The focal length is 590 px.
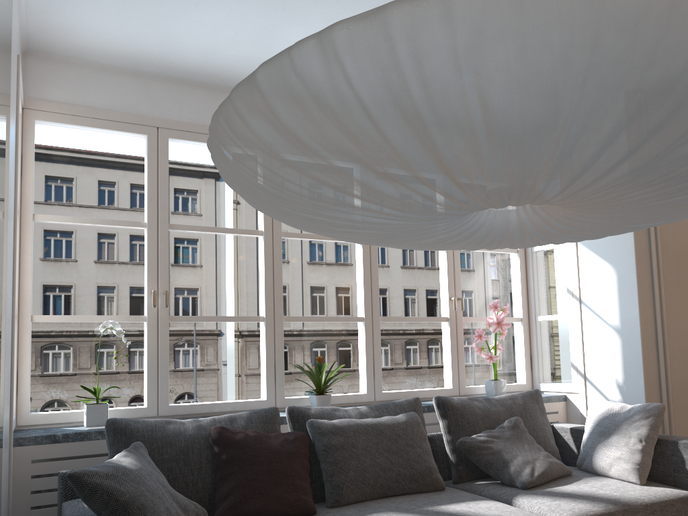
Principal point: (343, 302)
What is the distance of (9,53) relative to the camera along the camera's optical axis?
2.12 m

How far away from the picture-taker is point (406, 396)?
401 cm

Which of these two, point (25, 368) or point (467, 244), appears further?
point (25, 368)

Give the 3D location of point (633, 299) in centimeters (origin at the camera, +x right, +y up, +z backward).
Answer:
(184, 2, -377)

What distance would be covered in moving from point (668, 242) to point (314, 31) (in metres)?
2.65

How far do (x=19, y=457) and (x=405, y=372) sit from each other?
165 feet

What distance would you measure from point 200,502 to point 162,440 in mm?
324

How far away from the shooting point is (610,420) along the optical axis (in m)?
3.30

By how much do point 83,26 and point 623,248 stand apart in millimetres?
3377

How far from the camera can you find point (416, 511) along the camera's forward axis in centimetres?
262

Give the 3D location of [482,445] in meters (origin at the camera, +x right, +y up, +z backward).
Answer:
(0.75, -0.78, -3.22)

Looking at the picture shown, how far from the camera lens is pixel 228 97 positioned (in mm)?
1112

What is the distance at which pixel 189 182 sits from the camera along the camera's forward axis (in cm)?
5699

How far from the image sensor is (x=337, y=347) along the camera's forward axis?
2100 inches

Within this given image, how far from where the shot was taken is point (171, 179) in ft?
187

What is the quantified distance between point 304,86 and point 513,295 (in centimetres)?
3208

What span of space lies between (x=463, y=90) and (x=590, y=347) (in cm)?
357

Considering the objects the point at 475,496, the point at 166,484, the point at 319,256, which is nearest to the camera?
the point at 166,484

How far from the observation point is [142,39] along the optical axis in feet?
10.1

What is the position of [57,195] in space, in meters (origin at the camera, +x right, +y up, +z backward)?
(-26.72, 10.02, -55.39)

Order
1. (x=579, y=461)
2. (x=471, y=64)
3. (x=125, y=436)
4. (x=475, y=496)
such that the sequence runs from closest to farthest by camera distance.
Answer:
(x=471, y=64) → (x=125, y=436) → (x=475, y=496) → (x=579, y=461)

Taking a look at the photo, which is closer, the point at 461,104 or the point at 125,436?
the point at 461,104

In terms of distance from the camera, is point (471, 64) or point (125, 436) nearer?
point (471, 64)
